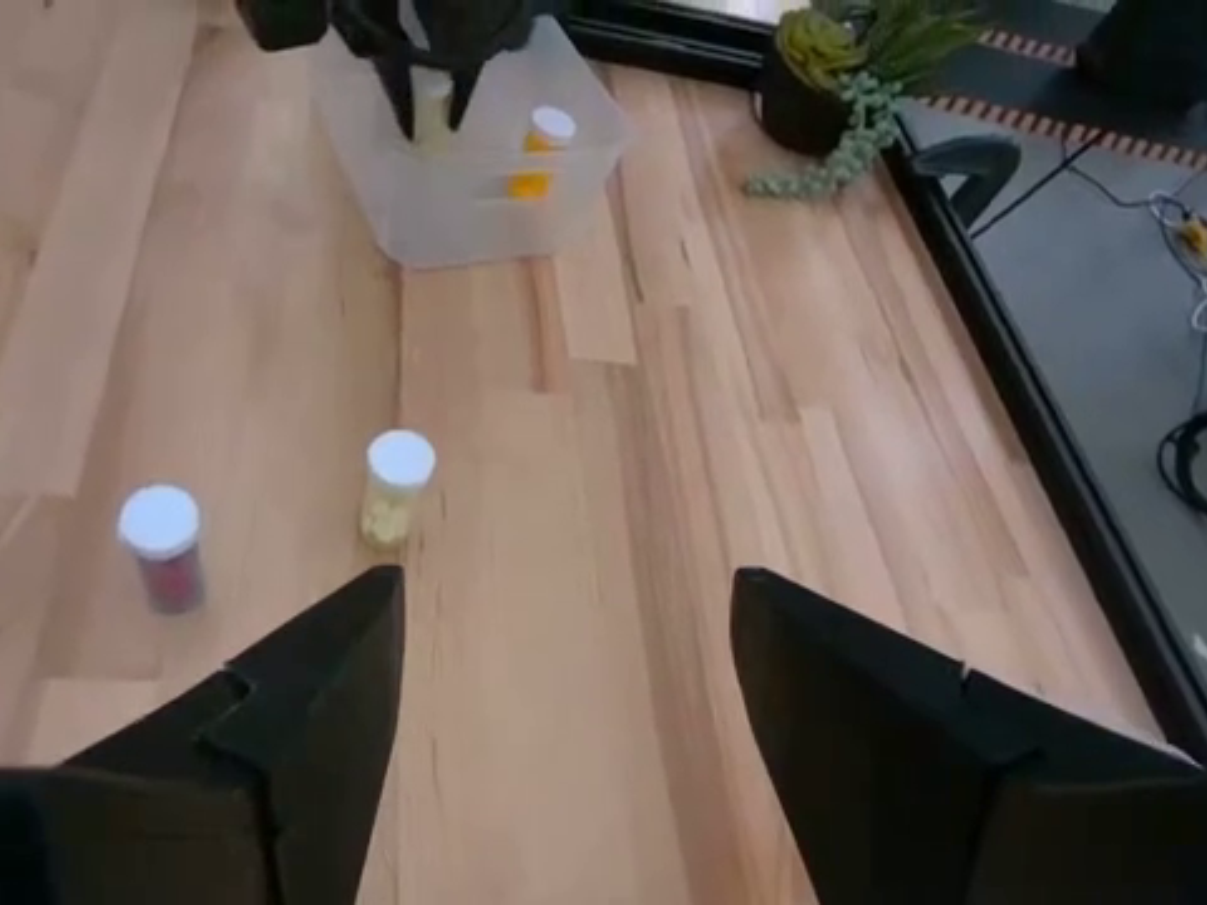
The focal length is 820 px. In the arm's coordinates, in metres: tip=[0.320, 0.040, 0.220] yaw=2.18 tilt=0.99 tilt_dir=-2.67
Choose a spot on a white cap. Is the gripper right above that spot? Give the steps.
White cap: pixel (159, 524)
Spot straight below the gripper: (394, 873)
Gap right in the picture ~ -0.097 m
Gap up in the picture ~ 0.097 m
Picture right, in the arm's axes = (cos(yaw), sin(yaw)) = (cos(2.18), sin(2.18)) = (-0.572, 0.820)
Picture up, in the arm's axes = (-sin(yaw), cos(yaw)) = (-0.820, -0.572)
Move = gap right * picture right + gap up * picture up = -0.097 * (-0.572, 0.820) + 0.097 * (-0.820, -0.572) = (-0.024, -0.135) m
New position = tip + move = (0.320, 0.040) + (-0.024, -0.135) = (0.296, -0.095) m
Length of the move = sqrt((-0.024)**2 + (-0.135)**2) = 0.137 m
Lined up (within 0.02 m)? 0.137 >= 0.02, so no
